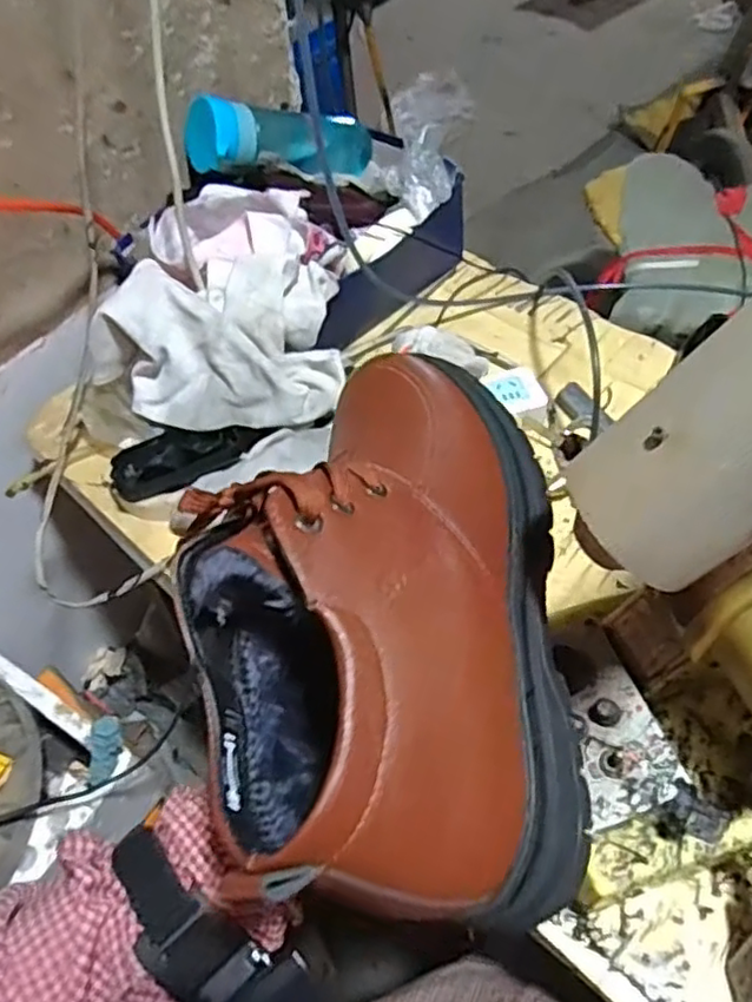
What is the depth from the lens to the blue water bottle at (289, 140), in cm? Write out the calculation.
Edges: (182, 135), (370, 138)
True span across the view: about 20.0 cm
Span in pixels = sqrt((370 - 182)^2 + (138 - 135)^2) = 188 px
Focal length: about 730 px
Distance from the camera = focal length * true span / span in pixels = 730 * 20.0 / 188 = 77.7 cm
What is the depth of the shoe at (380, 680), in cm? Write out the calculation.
Edges: (384, 353), (461, 923)
True span across the view: about 25.0 cm
Span in pixels = sqrt((461 - 384)^2 + (923 - 353)^2) = 575 px
Distance from the camera = focal length * true span / span in pixels = 730 * 25.0 / 575 = 31.7 cm
